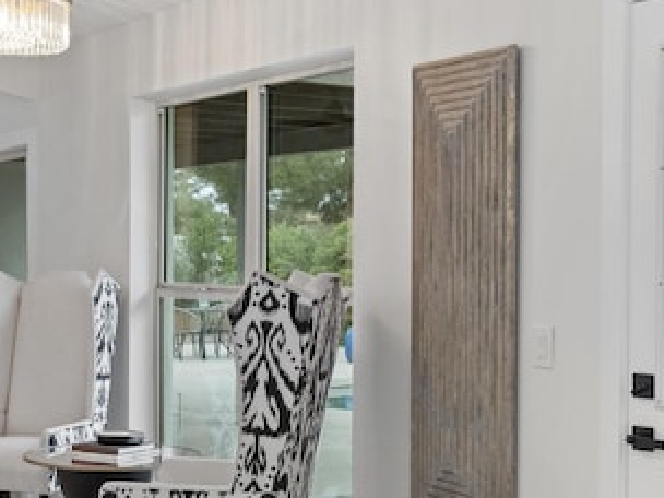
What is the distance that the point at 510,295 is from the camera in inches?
145

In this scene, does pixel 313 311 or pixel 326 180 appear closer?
pixel 313 311

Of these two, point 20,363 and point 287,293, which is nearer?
point 287,293

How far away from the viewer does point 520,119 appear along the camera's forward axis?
370 centimetres

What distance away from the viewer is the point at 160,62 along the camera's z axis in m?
5.51

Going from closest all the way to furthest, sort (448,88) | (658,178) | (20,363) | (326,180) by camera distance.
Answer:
(658,178) < (448,88) < (326,180) < (20,363)

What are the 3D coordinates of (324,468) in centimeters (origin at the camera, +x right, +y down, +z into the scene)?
(-3, 86, 476)

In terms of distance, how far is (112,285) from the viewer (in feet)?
18.6

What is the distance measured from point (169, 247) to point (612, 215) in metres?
2.82

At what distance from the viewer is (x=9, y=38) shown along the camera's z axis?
4.40m

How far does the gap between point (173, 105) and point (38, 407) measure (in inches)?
61.2

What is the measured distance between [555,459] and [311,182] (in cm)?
170

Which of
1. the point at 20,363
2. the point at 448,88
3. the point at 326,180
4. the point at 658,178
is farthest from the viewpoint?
the point at 20,363

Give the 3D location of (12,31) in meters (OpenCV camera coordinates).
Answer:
(-1.15, -0.78, 4.36)

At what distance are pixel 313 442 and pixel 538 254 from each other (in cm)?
96

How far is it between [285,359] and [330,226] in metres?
1.06

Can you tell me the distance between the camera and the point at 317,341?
3817mm

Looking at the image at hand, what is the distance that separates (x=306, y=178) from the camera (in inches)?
191

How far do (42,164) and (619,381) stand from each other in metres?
4.06

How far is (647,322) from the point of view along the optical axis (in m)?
3.29

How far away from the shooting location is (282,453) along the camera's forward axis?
3.74m

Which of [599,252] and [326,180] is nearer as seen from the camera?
[599,252]

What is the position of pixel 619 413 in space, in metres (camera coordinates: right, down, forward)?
(0.78, 0.45, 3.35)
